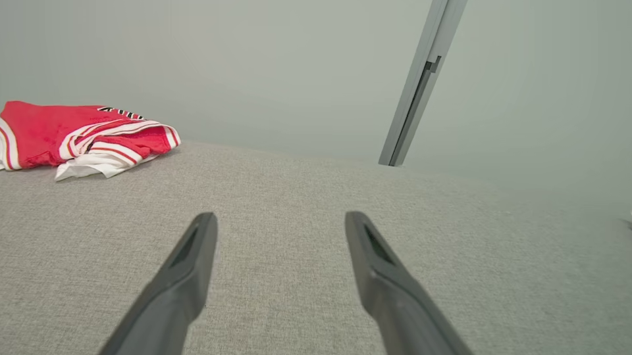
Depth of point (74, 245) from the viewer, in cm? About 23.2 centimeters
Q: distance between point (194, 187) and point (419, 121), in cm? About 60.8 centimeters
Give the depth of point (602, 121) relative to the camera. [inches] About 32.3 inches
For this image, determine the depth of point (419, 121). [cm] About 79.5 centimeters
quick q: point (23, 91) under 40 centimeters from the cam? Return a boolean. False
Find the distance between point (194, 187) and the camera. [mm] About 334 millimeters
